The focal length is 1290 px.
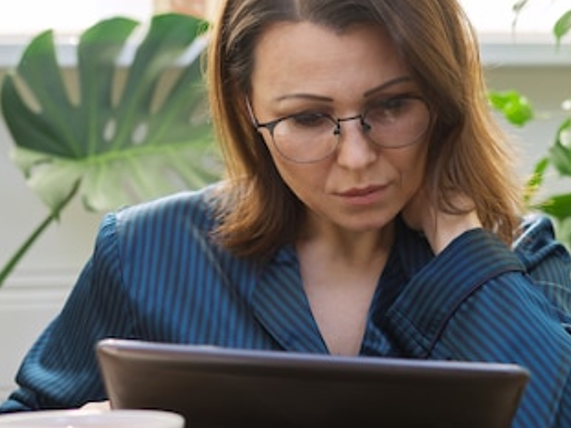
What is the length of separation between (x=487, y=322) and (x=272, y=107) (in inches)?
12.5

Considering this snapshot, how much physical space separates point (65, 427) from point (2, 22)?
1805 millimetres

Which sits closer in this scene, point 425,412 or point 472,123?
point 425,412

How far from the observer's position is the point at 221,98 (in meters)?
1.48

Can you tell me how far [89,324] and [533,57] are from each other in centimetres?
119

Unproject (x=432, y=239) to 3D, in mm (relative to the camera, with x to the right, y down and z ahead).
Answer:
(156, 27, 1363)

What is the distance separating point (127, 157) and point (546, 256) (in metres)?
0.97

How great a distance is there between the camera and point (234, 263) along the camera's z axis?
55.7 inches

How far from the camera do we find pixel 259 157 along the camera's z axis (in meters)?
1.50

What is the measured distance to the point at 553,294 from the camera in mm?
1363

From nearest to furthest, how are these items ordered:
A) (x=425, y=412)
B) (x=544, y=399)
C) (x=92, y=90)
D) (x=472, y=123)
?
(x=425, y=412)
(x=544, y=399)
(x=472, y=123)
(x=92, y=90)

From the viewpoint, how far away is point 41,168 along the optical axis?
2.15 meters

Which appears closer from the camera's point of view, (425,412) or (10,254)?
(425,412)

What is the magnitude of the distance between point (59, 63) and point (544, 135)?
89cm

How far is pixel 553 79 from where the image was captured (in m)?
2.40

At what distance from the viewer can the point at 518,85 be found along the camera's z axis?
7.87 ft

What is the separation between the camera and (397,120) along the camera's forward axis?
132cm

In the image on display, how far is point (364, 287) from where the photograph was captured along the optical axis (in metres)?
1.45

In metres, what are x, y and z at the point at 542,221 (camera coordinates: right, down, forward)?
(0.29, 0.01, 1.46)

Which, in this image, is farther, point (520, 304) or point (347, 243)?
point (347, 243)

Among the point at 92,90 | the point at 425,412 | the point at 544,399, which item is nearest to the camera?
the point at 425,412

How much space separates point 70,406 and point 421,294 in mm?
387

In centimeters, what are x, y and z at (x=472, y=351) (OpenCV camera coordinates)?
(18, 13, 124)
